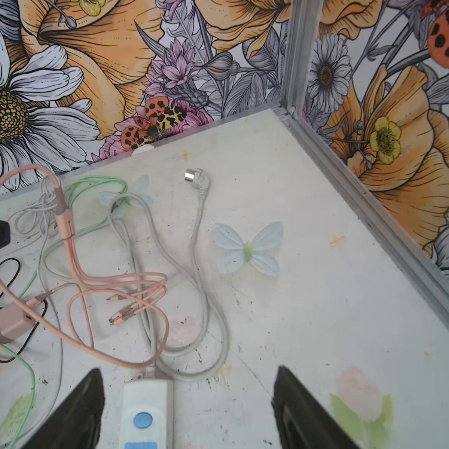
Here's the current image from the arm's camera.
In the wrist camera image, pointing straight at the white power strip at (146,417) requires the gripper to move down.
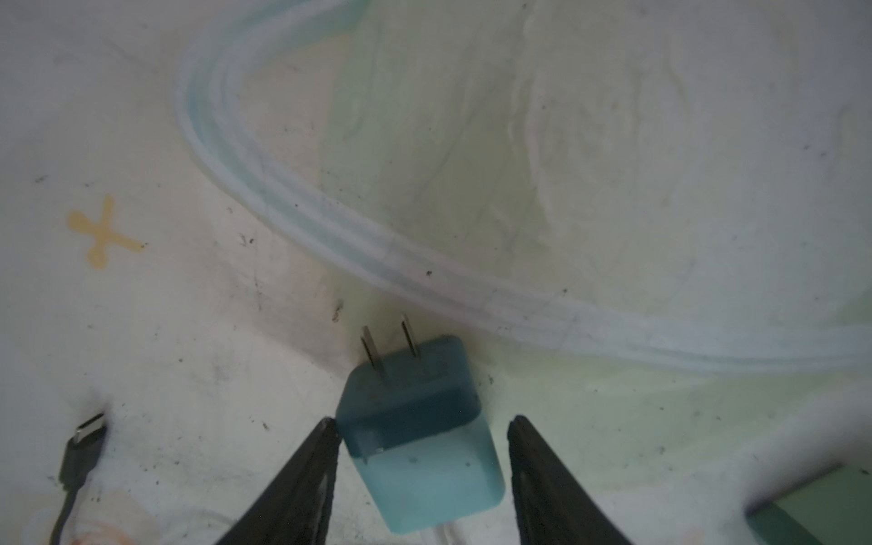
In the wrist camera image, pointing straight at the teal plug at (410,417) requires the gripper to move up.
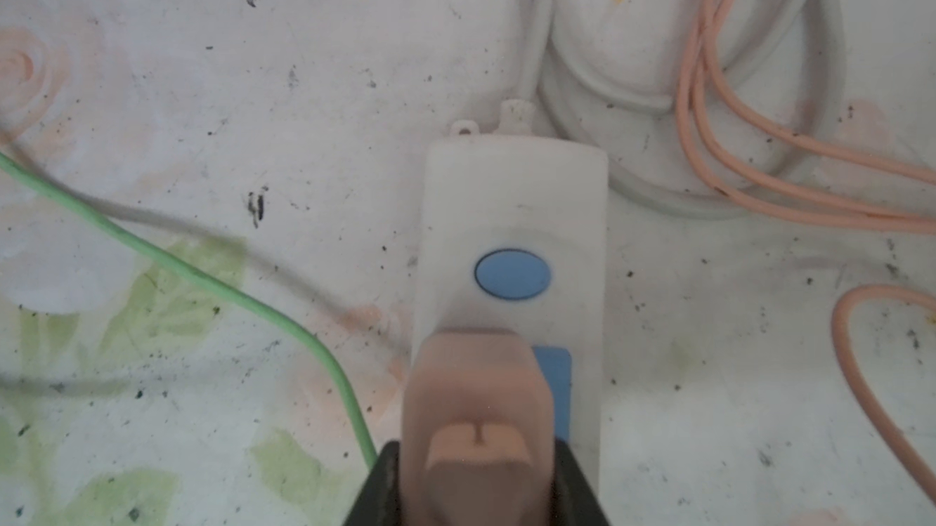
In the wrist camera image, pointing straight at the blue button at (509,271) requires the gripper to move up.
